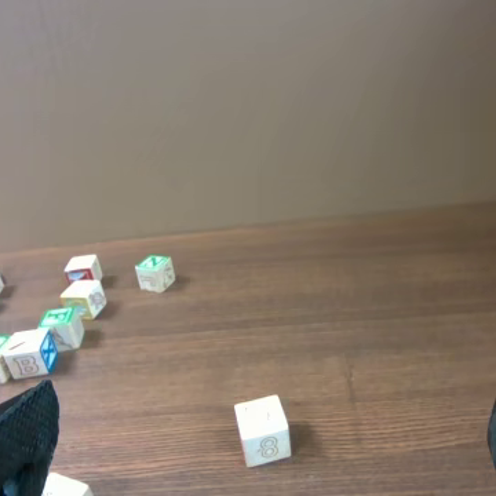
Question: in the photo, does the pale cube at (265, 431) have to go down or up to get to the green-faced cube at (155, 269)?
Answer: up

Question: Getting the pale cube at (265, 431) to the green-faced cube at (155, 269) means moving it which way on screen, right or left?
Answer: left

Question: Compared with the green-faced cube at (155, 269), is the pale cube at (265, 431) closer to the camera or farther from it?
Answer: closer

